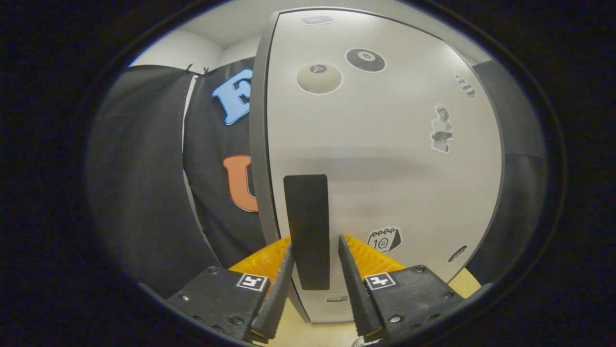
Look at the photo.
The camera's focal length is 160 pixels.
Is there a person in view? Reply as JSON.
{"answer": "no"}

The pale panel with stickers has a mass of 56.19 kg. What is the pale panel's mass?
56.19 kg

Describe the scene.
A gripper with two dark fingers and yellow-orange parts reaches toward a black vertical handle on a large pale panel dotted with stickers. Black curtains hang around it, with a blue and an orange letter on the left. The view is a round fisheye image with dark edges.

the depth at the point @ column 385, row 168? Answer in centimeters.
about 14.2 cm

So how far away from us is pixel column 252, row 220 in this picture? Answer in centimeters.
about 67.2 cm

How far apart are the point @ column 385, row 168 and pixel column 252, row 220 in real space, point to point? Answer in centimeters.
about 68.6 cm

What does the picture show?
A robotic-style gripper is positioned around the black handle of a light-coloured, sticker-covered door or panel.

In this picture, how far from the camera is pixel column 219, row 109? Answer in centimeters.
about 66.6 cm

